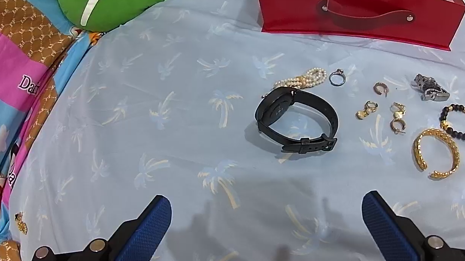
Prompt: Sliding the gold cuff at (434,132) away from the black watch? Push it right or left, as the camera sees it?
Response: right

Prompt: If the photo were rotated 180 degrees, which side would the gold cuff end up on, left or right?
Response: left

